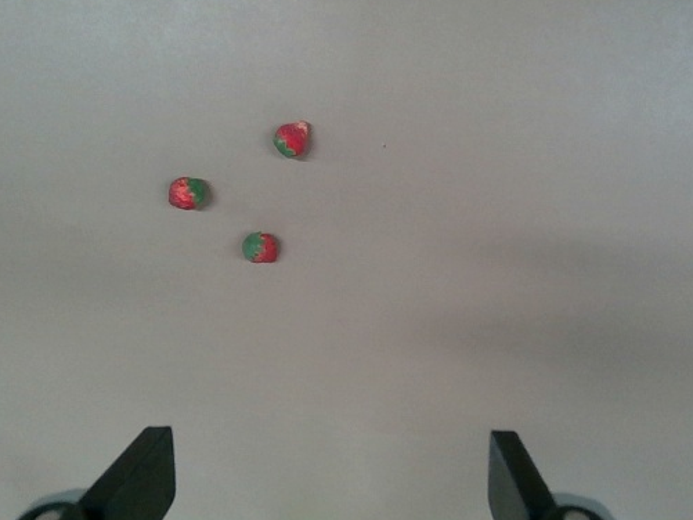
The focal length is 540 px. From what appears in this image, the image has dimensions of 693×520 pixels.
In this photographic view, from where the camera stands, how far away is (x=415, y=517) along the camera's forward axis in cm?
65.2

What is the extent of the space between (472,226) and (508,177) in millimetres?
60

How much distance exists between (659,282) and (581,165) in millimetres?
156

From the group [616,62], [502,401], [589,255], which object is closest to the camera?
[616,62]

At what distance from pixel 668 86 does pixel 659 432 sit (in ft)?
1.26

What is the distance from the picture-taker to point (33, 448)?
0.65 m

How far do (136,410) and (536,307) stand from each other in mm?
465

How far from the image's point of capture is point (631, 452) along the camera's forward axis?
60.8 centimetres

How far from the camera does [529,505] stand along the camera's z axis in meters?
0.11

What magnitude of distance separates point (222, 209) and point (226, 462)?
0.999 ft

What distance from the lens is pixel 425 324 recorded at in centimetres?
57.7

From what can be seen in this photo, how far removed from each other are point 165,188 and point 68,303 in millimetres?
173

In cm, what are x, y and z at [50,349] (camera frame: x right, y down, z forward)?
(-33.0, 9.9, 61.2)

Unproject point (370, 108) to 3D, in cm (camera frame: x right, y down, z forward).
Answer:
(2.3, -14.7, 51.6)

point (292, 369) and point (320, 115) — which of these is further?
point (292, 369)

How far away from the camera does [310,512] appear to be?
25.91 inches

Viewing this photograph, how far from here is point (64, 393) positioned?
62.8 cm

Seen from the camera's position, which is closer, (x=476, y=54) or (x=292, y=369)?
(x=476, y=54)

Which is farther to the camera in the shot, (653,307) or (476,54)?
(653,307)

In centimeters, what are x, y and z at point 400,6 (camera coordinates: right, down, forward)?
(5.0, -23.5, 48.7)

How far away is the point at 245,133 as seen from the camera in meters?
0.53

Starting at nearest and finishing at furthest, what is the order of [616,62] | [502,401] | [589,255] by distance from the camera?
[616,62]
[589,255]
[502,401]

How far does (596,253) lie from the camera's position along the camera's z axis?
0.54m
